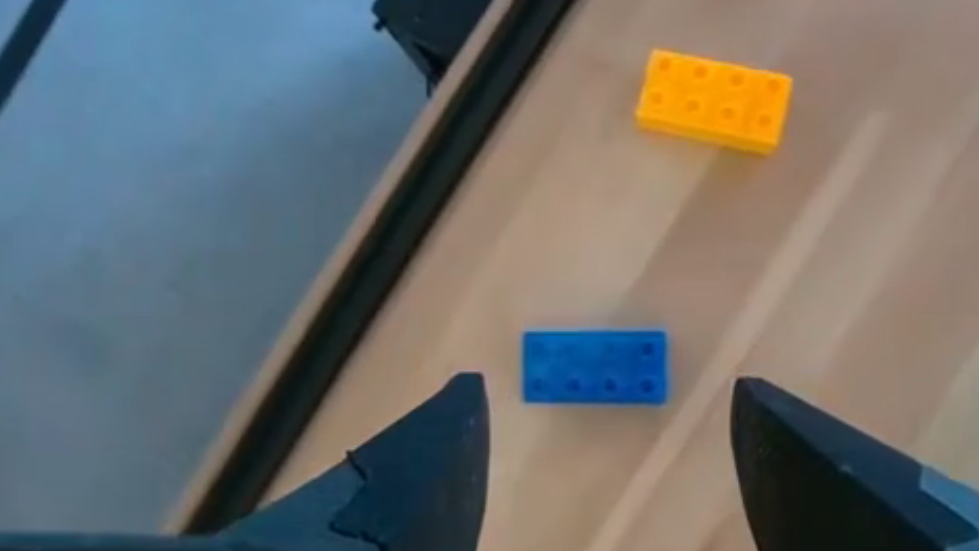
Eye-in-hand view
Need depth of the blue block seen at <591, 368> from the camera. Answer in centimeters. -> 30.4
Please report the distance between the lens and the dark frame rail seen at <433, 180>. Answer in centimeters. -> 33.0
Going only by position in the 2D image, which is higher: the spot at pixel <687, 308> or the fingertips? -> The spot at pixel <687, 308>.
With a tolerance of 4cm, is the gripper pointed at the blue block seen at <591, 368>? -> No.
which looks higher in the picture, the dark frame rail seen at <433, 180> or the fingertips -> The dark frame rail seen at <433, 180>.
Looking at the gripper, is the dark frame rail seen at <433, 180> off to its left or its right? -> left
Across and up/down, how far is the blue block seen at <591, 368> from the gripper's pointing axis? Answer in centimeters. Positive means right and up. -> 0.8, -8.0
